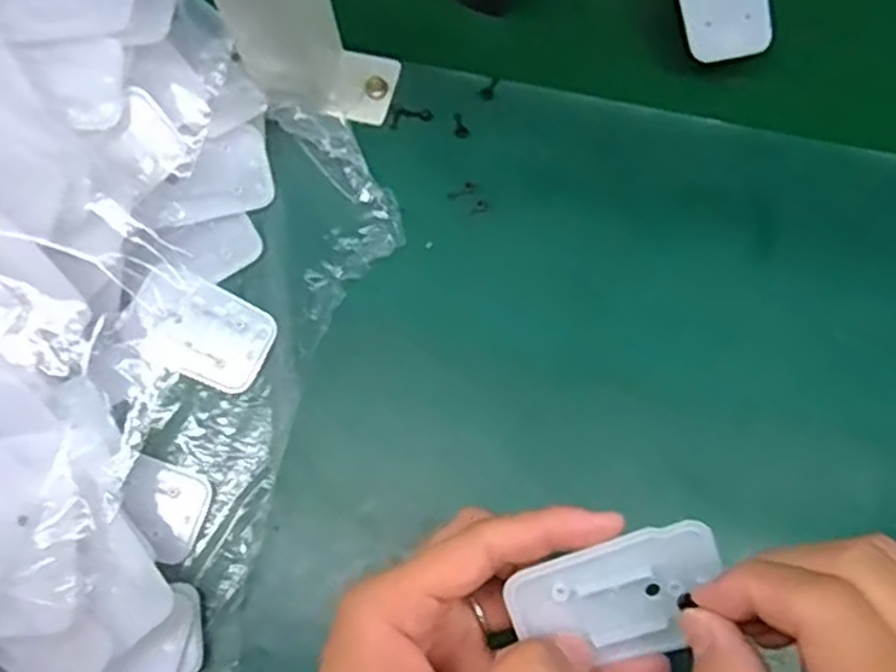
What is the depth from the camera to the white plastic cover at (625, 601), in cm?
26.0
